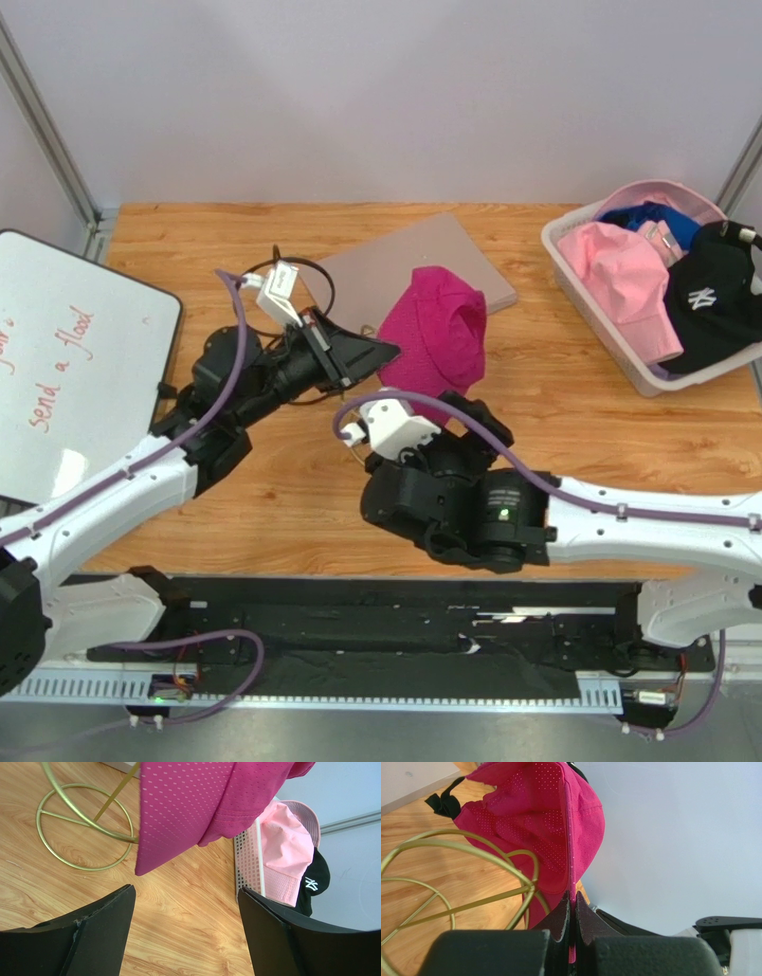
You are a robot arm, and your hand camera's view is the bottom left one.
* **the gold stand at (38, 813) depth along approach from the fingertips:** 14.8 cm
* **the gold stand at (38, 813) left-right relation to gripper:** Left
